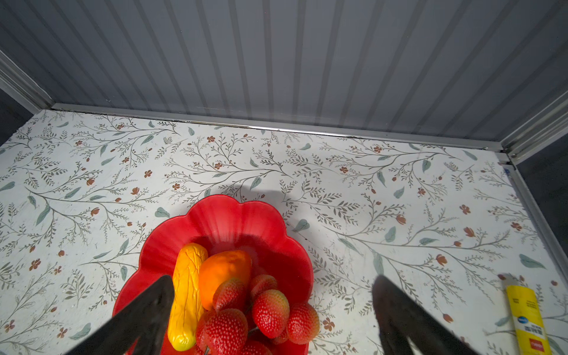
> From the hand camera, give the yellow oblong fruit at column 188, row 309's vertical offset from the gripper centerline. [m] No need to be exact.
Down by 0.17 meters.
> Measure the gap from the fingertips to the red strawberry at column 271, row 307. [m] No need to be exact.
Approx. 0.13 meters.
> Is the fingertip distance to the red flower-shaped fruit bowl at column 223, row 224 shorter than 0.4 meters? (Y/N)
Y.
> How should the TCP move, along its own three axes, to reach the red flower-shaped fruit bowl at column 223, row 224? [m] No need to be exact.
Left by 0.08 meters; down by 0.14 meters; forward by 0.20 meters.
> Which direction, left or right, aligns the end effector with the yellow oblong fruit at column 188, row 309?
Left.
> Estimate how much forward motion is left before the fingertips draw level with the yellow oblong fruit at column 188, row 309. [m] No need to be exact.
Approx. 0.09 meters.
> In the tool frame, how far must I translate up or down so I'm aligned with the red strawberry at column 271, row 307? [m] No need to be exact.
Down by 0.12 meters.
